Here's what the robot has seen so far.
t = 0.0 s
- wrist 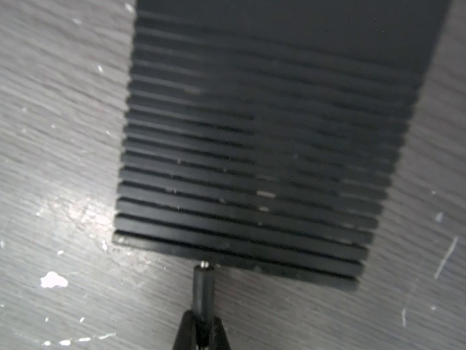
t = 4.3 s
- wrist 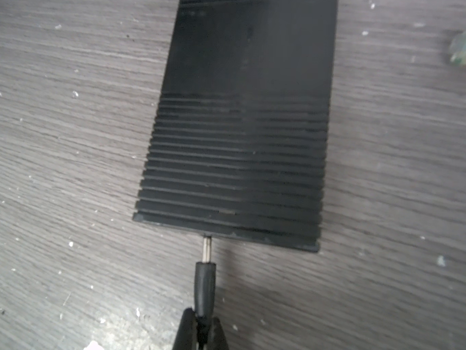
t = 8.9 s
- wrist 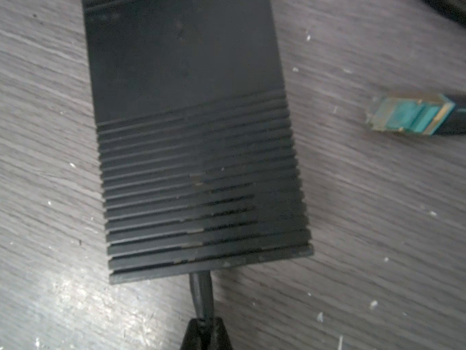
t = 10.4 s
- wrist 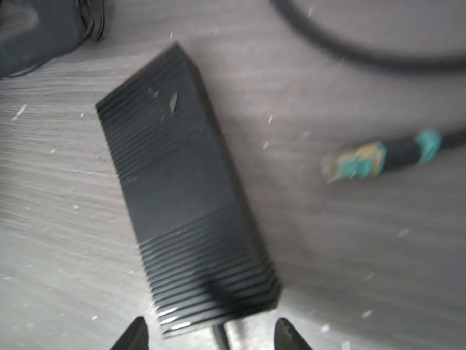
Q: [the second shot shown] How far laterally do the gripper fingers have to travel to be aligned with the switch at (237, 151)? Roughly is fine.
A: The lateral offset of the switch at (237, 151) from the gripper fingertips is 1 centimeter right.
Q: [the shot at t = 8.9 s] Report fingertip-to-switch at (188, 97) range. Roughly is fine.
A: From the end effector fingertips to the switch at (188, 97) it is 9 centimeters.
